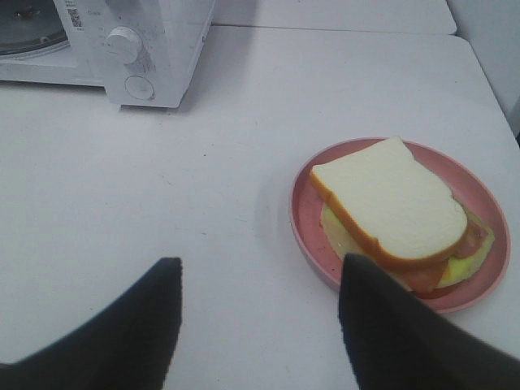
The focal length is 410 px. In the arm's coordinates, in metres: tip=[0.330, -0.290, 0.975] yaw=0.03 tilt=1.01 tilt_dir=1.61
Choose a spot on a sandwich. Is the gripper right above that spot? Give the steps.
Sandwich: pixel (390, 207)
Where the gripper would land: below the picture
Error right in the picture ≈ 0.120 m
Error up in the picture ≈ 0.152 m
Picture right, in the arm's axes = (cos(yaw), sin(yaw)) = (cos(0.03), sin(0.03)) = (1.000, 0.030)
Picture up, in the arm's axes = (-sin(yaw), cos(yaw)) = (-0.030, 1.000)
Move = error right × picture right + error up × picture up = 0.120 × (1.000, 0.030) + 0.152 × (-0.030, 1.000) = (0.115, 0.156) m
Goal = tip + move = (0.330, -0.290) + (0.115, 0.156) = (0.445, -0.134) m
Length of the move = √(0.115² + 0.156²) = 0.194 m
Lined up (within 0.02 m)? 0.194 ≥ 0.02, so no
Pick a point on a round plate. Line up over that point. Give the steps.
Round plate: pixel (487, 204)
Where the gripper would land: below the picture
Error right in the picture ≈ 0.231 m
Error up in the picture ≈ 0.179 m
Picture right, in the arm's axes = (cos(yaw), sin(yaw)) = (cos(0.03), sin(0.03)) = (1.000, 0.030)
Picture up, in the arm's axes = (-sin(yaw), cos(yaw)) = (-0.030, 1.000)
Move = error right × picture right + error up × picture up = 0.231 × (1.000, 0.030) + 0.179 × (-0.030, 1.000) = (0.226, 0.186) m
Goal = tip + move = (0.330, -0.290) + (0.226, 0.186) = (0.556, -0.104) m
Length of the move = √(0.226² + 0.186²) = 0.293 m
Lined up to begin with (within 0.02 m)? 0.293 ≥ 0.02, so no
